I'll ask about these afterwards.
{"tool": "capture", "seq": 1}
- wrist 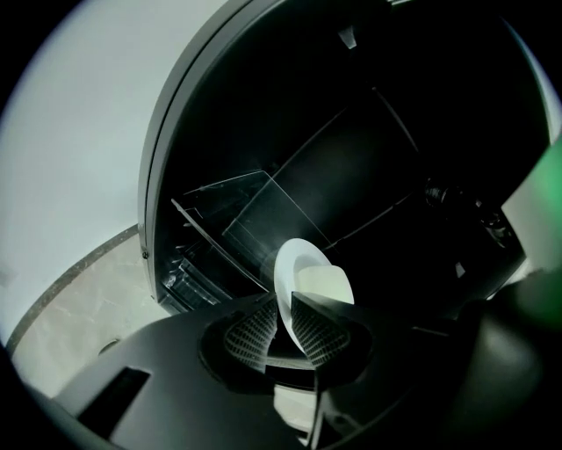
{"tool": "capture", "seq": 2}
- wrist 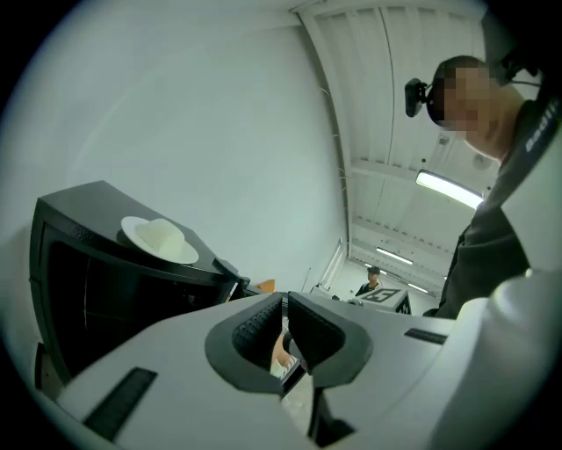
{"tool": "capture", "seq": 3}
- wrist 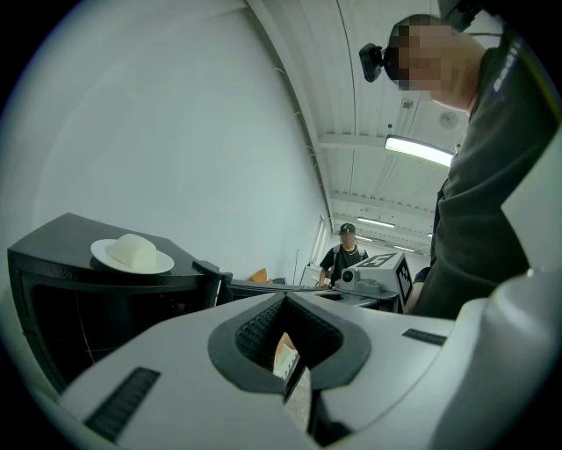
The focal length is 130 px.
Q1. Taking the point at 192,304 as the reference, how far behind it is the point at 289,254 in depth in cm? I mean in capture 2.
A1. 127.4 cm

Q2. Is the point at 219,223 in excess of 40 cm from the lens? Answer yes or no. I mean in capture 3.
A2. Yes

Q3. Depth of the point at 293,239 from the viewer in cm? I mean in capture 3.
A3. 203.4 cm

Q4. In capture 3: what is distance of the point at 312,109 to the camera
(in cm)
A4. 138.5 cm

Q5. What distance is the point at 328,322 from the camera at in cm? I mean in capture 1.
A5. 5.9 cm

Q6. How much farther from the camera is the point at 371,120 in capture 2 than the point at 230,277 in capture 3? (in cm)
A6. 86.1 cm

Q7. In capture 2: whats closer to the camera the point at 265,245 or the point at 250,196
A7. The point at 250,196

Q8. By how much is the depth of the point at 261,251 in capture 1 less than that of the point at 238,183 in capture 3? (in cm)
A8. 43.7 cm

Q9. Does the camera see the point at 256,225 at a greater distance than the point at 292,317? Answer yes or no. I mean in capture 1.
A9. Yes

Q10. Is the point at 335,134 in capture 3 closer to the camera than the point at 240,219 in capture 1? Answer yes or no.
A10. No

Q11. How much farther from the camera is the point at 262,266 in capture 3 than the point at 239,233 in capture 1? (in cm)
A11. 95.1 cm

